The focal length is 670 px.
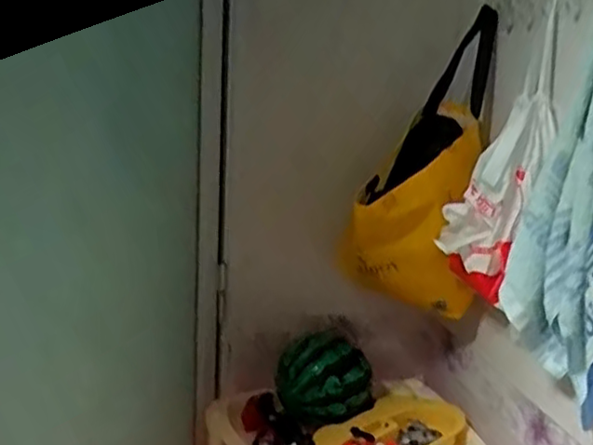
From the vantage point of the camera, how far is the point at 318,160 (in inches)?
50.98

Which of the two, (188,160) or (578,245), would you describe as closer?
(578,245)

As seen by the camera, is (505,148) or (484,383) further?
(484,383)

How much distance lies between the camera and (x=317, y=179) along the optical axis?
1.290m

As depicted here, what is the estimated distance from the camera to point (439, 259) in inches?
37.28

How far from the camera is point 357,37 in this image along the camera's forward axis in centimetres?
136.2

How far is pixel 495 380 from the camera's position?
0.989 m

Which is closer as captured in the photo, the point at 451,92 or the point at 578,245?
the point at 578,245

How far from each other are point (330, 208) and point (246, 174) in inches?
10.42

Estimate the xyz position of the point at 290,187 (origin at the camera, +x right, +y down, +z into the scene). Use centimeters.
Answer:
(-1.0, -6.3, 122.1)

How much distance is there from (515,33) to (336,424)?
24.61 inches

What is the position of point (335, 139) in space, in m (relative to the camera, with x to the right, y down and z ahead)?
(0.077, -0.164, 1.329)

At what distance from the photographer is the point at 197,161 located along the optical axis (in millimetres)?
962

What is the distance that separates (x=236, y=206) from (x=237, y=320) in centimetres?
20.7

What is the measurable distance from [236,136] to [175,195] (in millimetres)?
197

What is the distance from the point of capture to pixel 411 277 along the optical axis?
95.9 cm

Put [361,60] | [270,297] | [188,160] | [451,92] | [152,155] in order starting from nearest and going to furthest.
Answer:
[152,155] < [188,160] < [451,92] < [270,297] < [361,60]

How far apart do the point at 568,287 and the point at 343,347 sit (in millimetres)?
397

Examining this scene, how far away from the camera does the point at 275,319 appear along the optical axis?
1.216 meters

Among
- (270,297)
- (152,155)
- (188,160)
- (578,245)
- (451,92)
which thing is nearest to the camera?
(578,245)

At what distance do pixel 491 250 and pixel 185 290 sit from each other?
18.12 inches

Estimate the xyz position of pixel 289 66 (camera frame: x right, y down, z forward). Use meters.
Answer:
(-0.012, -0.279, 1.205)

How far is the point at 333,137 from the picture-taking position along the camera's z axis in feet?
4.334
